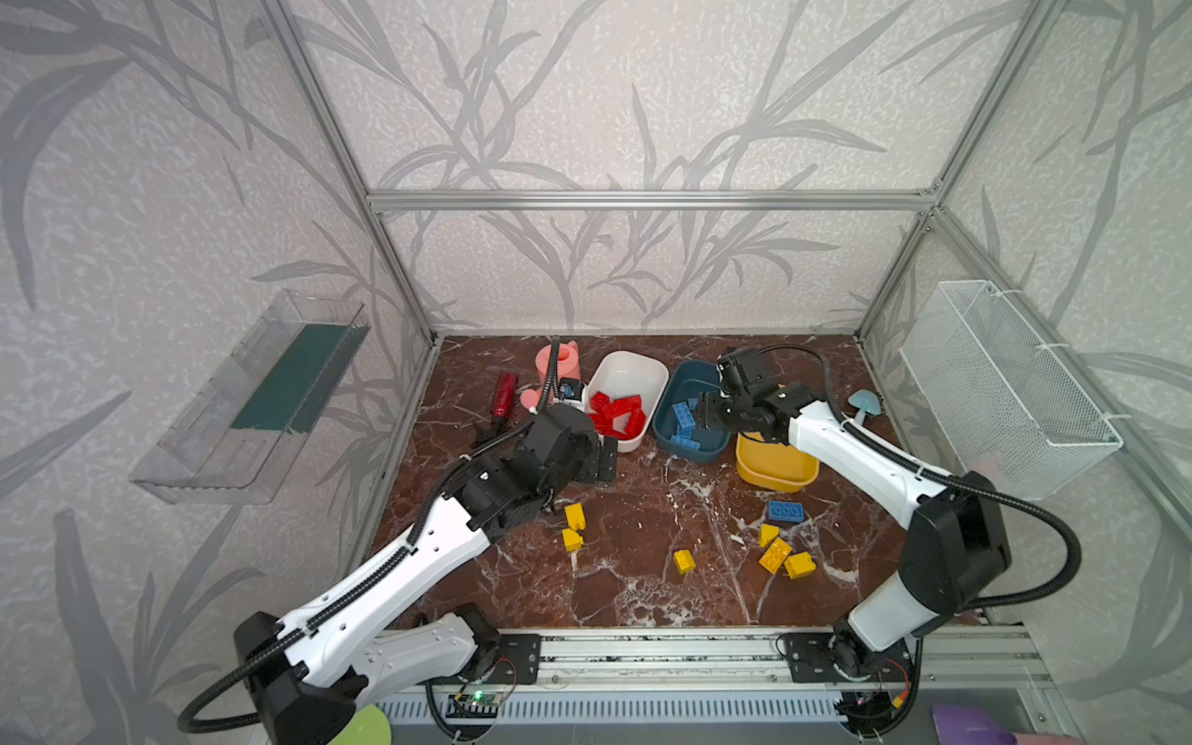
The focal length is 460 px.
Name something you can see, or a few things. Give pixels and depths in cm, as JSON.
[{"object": "yellow lego", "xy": [685, 563], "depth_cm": 82.8}, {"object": "blue lego", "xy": [685, 439], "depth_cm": 100.1}, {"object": "yellow lego", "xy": [799, 565], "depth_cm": 83.0}, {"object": "yellow lego", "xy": [573, 542], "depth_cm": 85.4}, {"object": "yellow lego right small", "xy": [768, 532], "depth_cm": 86.4}, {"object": "yellow lego right long", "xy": [778, 551], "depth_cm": 85.5}]
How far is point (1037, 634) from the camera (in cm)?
75.7
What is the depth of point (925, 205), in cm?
96.2
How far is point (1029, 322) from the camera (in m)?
0.732
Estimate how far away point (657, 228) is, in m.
1.038
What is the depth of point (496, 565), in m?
0.851
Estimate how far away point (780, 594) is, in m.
0.821
